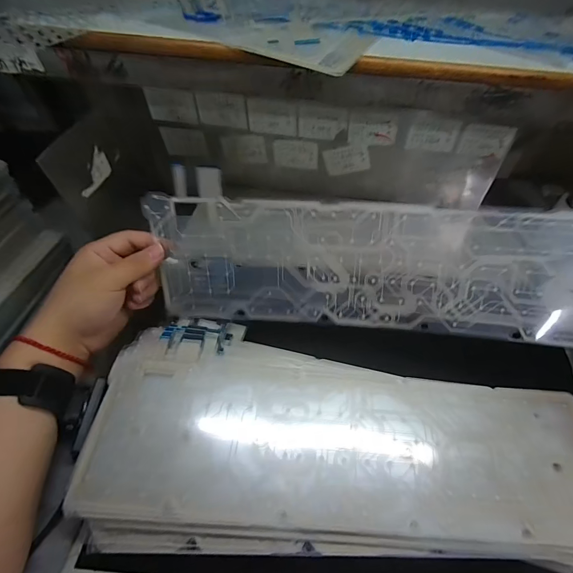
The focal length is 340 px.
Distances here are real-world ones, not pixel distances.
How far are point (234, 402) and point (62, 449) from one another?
0.16m

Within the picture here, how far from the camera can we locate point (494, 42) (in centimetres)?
28.7

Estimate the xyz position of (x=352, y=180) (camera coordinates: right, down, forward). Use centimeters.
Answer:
(9.7, -14.8, 49.1)

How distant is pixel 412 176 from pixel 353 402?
32.5cm

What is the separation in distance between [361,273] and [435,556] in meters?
0.24

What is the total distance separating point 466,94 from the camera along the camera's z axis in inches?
11.16

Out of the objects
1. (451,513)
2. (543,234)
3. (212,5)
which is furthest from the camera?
(212,5)

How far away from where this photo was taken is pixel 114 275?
0.34 metres

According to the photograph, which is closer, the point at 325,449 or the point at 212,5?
the point at 325,449

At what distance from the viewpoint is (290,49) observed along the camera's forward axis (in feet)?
0.92

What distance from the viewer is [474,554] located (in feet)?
0.74

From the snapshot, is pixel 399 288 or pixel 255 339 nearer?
pixel 399 288

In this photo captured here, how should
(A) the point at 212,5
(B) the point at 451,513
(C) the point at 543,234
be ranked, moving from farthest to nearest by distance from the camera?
(A) the point at 212,5
(C) the point at 543,234
(B) the point at 451,513

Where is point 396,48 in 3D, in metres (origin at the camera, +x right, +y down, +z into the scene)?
(0.090, -0.190, 0.282)

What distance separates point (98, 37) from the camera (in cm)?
30.5

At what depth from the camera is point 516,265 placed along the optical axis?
29.3 centimetres

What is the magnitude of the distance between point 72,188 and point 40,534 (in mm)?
319

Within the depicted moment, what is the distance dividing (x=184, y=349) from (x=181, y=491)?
128 mm

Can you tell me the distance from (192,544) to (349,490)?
5.03 inches

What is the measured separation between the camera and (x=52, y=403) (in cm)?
31.1

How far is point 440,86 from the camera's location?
0.928ft

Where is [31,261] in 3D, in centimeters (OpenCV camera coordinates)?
(-29.3, -2.6, 43.5)

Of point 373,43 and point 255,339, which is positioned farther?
point 255,339
